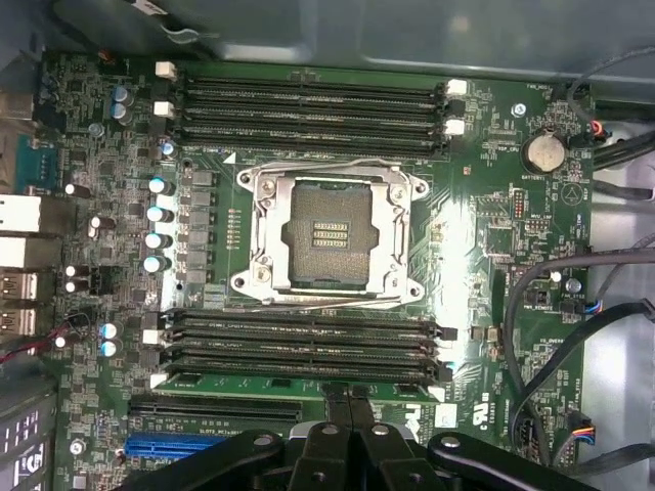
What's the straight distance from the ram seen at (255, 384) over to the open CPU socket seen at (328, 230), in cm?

8.6 cm.

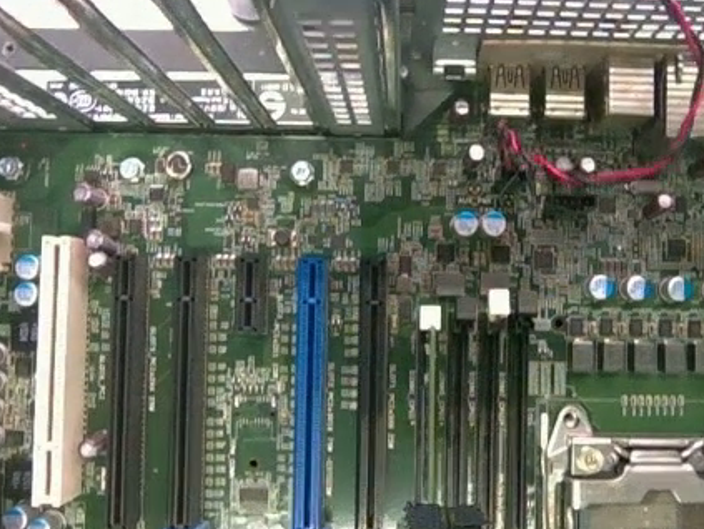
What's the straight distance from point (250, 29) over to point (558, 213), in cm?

12.2 cm.

